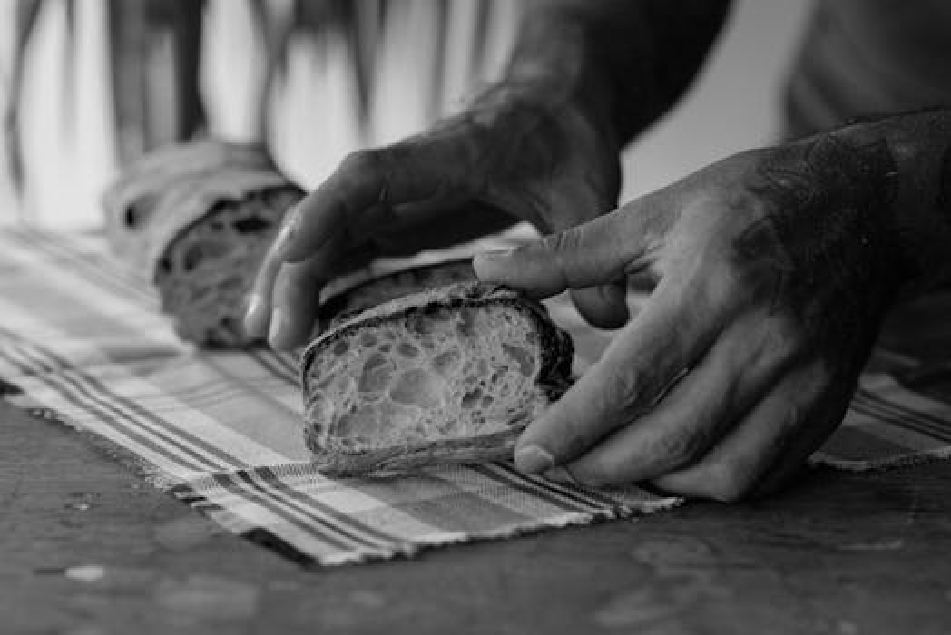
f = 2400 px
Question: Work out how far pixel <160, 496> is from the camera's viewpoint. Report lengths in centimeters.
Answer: 99.0

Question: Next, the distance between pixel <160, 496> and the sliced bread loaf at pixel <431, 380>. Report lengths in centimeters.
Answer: 12.3

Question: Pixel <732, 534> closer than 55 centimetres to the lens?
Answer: No

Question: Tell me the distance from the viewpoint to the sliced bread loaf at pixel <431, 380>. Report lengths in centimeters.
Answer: 101.0

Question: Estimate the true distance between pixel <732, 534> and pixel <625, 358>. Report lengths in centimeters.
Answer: 8.2

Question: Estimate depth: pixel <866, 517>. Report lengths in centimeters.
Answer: 97.1

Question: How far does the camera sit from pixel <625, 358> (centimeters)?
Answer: 94.4

